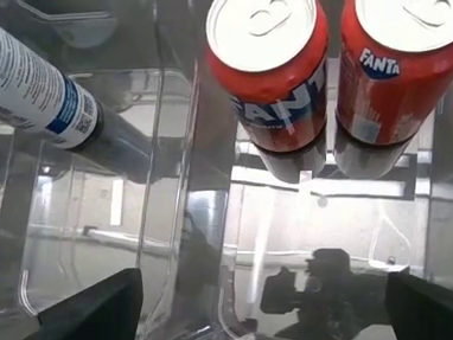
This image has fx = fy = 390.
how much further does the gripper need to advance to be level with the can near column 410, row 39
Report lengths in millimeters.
91
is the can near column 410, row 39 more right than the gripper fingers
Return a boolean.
true
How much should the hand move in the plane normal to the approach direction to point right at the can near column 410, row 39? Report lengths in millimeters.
right 70, then up 69
